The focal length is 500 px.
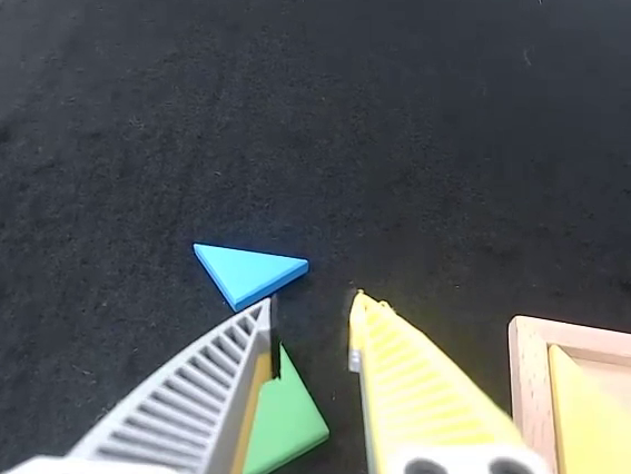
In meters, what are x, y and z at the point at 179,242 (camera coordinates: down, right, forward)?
(0.002, -0.050, 0.186)

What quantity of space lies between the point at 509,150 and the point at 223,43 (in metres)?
0.151

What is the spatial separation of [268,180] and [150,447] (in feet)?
0.445

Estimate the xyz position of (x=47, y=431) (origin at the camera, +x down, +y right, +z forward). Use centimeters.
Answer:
(5.6, -7.8, 14.6)

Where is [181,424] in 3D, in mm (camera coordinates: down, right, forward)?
(32, -23, 88)

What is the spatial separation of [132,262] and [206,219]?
31 millimetres

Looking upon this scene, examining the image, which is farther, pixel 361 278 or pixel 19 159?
pixel 19 159

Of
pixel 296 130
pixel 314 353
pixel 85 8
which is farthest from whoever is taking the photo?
pixel 85 8

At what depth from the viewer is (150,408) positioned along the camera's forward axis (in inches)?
3.58

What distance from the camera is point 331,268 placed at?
0.182 metres

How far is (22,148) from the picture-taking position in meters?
0.212

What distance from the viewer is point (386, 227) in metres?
0.193

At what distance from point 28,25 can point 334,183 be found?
19.4cm

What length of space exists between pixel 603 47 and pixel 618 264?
0.139 meters

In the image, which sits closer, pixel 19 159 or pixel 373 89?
pixel 19 159

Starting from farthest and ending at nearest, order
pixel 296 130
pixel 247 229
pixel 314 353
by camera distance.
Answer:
pixel 296 130 > pixel 247 229 > pixel 314 353

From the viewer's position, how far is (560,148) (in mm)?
221

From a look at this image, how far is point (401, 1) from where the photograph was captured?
28.8 centimetres

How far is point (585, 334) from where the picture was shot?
0.509 ft

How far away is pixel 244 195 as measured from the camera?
0.657 ft

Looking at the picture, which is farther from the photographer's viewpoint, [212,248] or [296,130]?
[296,130]

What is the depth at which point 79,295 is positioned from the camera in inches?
6.78

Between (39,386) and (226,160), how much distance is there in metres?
0.107
